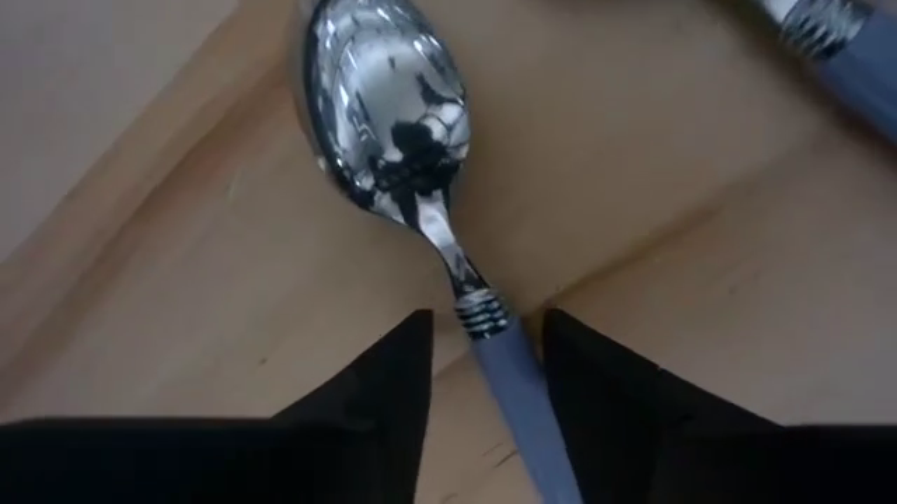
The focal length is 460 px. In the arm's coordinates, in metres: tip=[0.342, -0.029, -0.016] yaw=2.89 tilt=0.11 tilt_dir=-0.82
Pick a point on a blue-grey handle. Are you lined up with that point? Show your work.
Blue-grey handle: at (508, 399)
Spot straight below the gripper: (493, 335)
Gap right in the image ~ 0.003 m
Gap up in the image ~ -0.009 m
Image right, in the arm's axes = (cos(yaw), sin(yaw)) = (cos(2.89), sin(2.89)) = (-0.969, 0.249)
Image up, in the arm's axes = (-sin(yaw), cos(yaw)) = (-0.249, -0.969)
Move = gap right * image right + gap up * image up = 0.003 * (-0.969, 0.249) + (-0.009) * (-0.249, -0.969) = (-0.001, 0.009) m
New position = tip + move = (0.342, -0.029) + (-0.001, 0.009) = (0.341, -0.020) m
Length of the move = sqrt((-0.001)**2 + 0.009**2) = 0.009 m
Lined up (within 0.02 m)? 0.009 < 0.02, so yes
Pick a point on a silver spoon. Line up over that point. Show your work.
Silver spoon: at (386, 98)
Spot straight below the gripper: (493, 335)
Gap right in the image ~ -0.020 m
Gap up in the image ~ 0.054 m
Image right, in the arm's axes = (cos(yaw), sin(yaw)) = (cos(2.89), sin(2.89)) = (-0.969, 0.249)
Image up, in the arm's axes = (-sin(yaw), cos(yaw)) = (-0.249, -0.969)
Move = gap right * image right + gap up * image up = -0.020 * (-0.969, 0.249) + 0.054 * (-0.249, -0.969) = (0.006, -0.057) m
New position = tip + move = (0.342, -0.029) + (0.006, -0.057) = (0.348, -0.086) m
Length of the move = sqrt(0.006**2 + (-0.057)**2) = 0.057 m
Lined up to begin with (within 0.02 m)? 0.057 >= 0.02, so no
